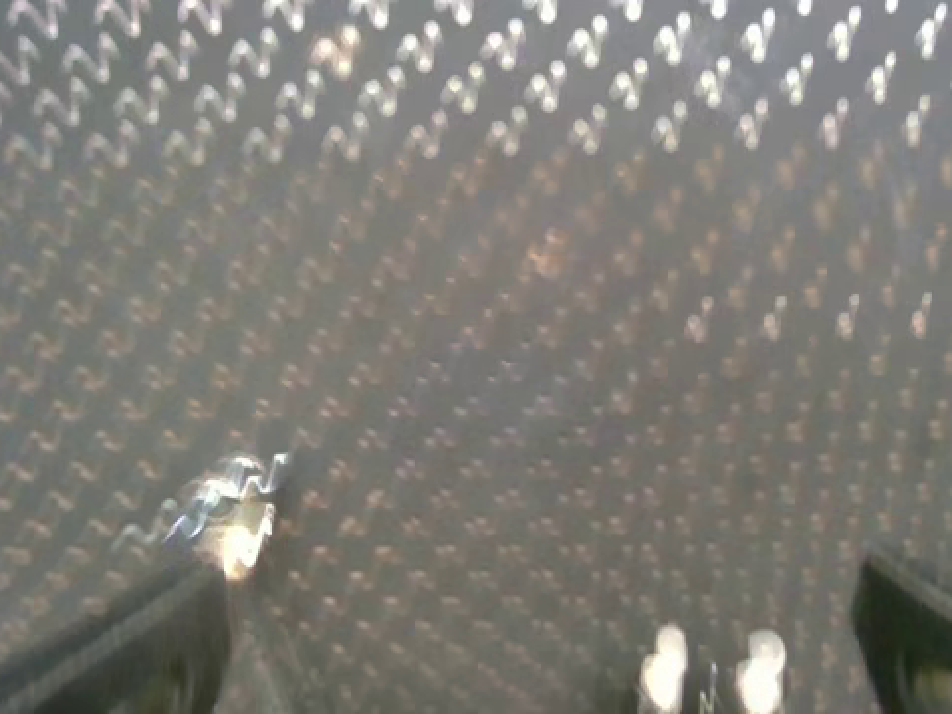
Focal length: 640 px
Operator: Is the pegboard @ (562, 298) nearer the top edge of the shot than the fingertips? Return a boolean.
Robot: true
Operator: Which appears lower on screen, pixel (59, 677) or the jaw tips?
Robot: pixel (59, 677)
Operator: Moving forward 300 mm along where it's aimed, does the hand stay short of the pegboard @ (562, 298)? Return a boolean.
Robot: false
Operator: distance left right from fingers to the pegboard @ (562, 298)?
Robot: 3 mm to the right
